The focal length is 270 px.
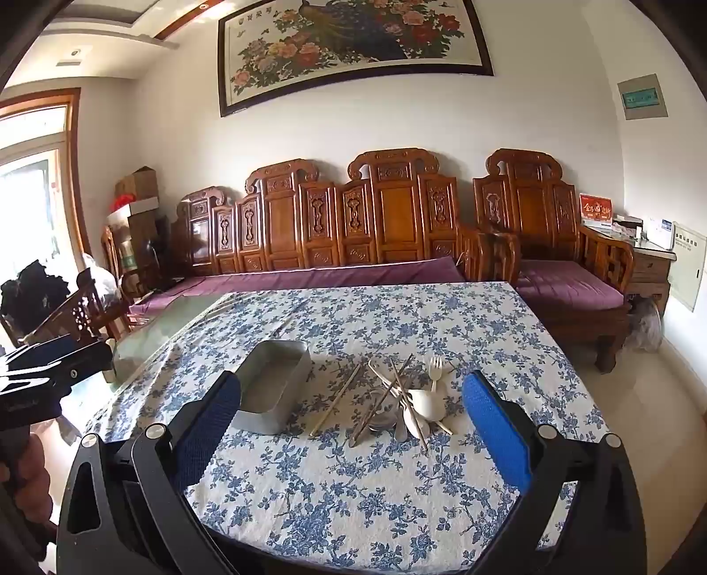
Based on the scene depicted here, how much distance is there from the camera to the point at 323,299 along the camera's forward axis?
2.862ft

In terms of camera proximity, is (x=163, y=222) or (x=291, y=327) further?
(x=163, y=222)

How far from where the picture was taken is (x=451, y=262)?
4.398 feet

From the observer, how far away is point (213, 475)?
31.1 centimetres

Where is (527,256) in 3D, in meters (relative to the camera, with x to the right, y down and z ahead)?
(1.006, -0.240, 1.316)

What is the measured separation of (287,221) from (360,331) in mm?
1167

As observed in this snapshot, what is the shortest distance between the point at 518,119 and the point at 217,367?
189.4cm

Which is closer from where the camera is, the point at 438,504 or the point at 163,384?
the point at 438,504

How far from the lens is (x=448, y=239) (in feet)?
4.650

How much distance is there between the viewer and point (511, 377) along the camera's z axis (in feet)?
1.431

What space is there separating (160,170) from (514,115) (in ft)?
8.776

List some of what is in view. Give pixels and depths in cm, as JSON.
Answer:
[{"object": "pale fork", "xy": [435, 369], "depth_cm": 49.0}]

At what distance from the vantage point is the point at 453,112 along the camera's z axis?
123.1cm

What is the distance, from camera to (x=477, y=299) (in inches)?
29.18

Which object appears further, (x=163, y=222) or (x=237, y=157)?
(x=163, y=222)

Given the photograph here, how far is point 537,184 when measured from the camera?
121.4 centimetres

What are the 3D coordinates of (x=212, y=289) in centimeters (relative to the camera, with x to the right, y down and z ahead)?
(-83.3, -5.5, 147.7)

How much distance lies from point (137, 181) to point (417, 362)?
239.4 centimetres
